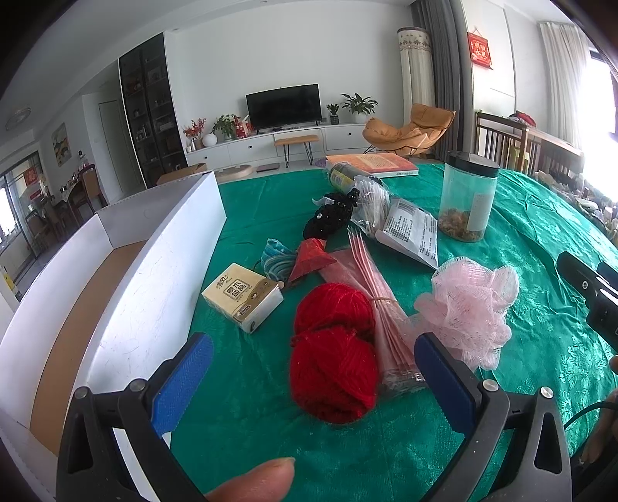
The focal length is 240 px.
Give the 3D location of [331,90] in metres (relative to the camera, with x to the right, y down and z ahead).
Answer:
(0.240, -2.223, 2.425)

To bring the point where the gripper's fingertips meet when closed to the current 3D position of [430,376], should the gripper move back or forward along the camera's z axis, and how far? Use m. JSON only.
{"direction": "back", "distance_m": 0.044}

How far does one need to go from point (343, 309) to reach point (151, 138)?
3.747m

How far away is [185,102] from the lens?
2316 millimetres

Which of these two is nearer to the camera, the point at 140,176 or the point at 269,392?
the point at 269,392

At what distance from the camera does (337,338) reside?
15.2cm

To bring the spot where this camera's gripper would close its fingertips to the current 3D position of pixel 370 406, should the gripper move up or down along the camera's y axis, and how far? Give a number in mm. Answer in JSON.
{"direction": "down", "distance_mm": 57}

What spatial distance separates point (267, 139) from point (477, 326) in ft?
10.018

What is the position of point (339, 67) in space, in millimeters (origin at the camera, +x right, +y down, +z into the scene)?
(332, -2502, 2229)

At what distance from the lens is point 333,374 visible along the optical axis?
0.133 meters

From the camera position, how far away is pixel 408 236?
0.941 ft

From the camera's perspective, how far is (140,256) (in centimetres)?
17.9

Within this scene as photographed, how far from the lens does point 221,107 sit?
2.459 m

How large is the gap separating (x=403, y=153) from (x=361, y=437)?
7.147ft

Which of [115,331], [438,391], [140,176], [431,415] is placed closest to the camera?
[438,391]

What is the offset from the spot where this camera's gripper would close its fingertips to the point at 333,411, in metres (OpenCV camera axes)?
(0.013, 0.058, 0.001)

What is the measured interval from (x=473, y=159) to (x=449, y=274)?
0.741 feet

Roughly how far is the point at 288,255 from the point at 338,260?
0.060 meters

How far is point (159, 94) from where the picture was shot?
2.091 m

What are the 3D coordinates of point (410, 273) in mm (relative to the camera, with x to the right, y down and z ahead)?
(119, 9, 276)

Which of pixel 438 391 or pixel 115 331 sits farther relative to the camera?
pixel 115 331

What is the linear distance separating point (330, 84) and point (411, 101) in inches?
41.42

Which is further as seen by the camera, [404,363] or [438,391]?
[404,363]

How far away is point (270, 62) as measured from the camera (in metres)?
2.151

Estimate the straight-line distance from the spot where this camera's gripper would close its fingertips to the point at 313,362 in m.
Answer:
0.030

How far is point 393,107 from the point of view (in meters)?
2.539

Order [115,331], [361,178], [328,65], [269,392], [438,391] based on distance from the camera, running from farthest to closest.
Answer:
1. [328,65]
2. [361,178]
3. [269,392]
4. [115,331]
5. [438,391]
